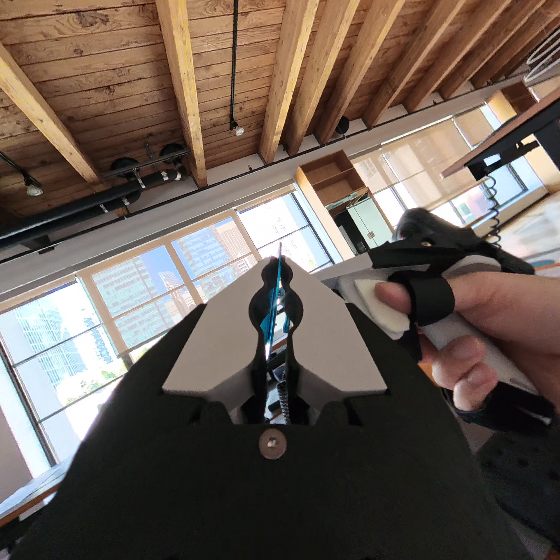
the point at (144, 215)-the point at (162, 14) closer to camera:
the point at (162, 14)
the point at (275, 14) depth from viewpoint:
230 cm
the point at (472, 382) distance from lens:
13 cm
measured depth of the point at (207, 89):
263 cm
